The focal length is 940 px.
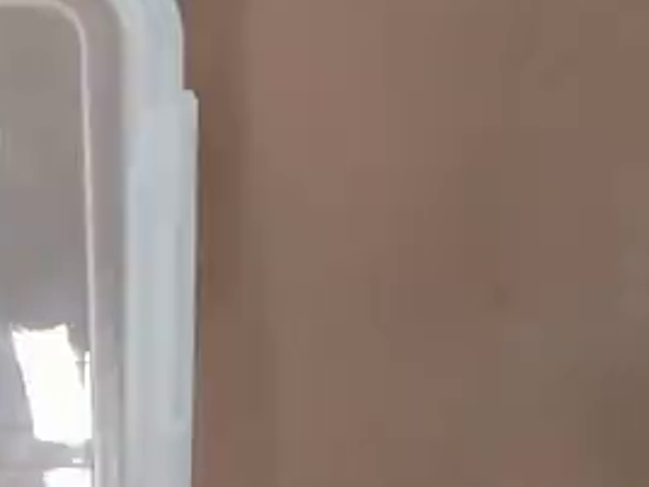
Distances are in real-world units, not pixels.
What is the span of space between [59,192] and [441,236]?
0.165 metres

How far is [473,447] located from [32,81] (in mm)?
249

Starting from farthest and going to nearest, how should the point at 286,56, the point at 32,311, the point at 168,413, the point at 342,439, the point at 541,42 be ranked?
the point at 342,439, the point at 541,42, the point at 286,56, the point at 32,311, the point at 168,413

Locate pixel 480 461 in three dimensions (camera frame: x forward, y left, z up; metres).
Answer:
(0.404, -0.065, -0.092)

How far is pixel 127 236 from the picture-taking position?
0.494ft

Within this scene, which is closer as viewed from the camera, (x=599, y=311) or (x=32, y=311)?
(x=32, y=311)

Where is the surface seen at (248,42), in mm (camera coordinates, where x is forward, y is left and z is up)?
(324, 27, 68)

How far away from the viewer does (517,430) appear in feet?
1.326

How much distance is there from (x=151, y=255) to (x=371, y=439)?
253 millimetres

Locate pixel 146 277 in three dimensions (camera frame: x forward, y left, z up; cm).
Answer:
(15.1, 2.9, -0.6)

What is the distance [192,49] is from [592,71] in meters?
0.148

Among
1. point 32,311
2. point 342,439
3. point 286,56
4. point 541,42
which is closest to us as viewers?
point 32,311

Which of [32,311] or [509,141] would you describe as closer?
[32,311]

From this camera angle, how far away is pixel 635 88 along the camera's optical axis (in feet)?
1.211

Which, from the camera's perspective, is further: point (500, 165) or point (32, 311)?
point (500, 165)

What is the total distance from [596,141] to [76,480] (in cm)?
22.9

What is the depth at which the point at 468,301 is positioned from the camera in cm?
37.8

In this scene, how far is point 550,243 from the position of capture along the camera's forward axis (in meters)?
0.380

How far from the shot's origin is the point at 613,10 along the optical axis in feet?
1.171

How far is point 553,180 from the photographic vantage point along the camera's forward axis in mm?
372

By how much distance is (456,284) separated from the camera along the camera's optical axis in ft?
1.228

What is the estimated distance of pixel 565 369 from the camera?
1.314 ft

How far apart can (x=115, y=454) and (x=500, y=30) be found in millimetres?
201
